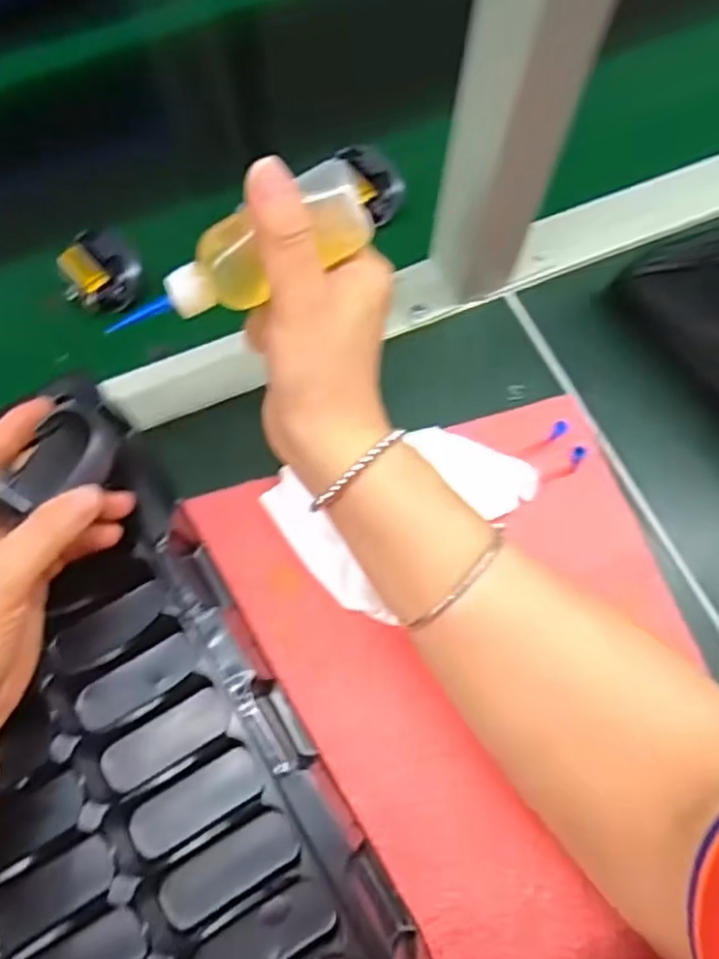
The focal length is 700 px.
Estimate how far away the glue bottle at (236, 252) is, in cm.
28.7
